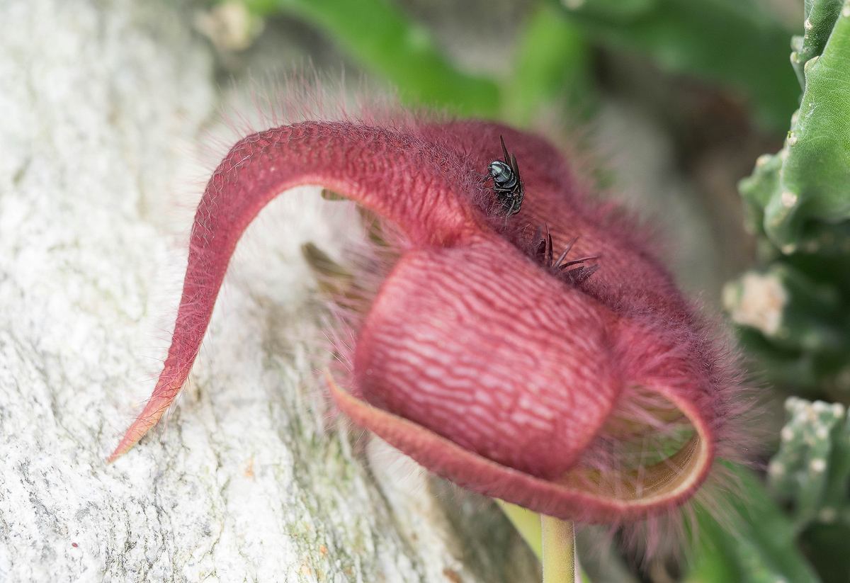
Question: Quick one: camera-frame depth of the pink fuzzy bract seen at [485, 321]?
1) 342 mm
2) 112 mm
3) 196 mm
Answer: 2

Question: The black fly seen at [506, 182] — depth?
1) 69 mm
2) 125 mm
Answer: 2

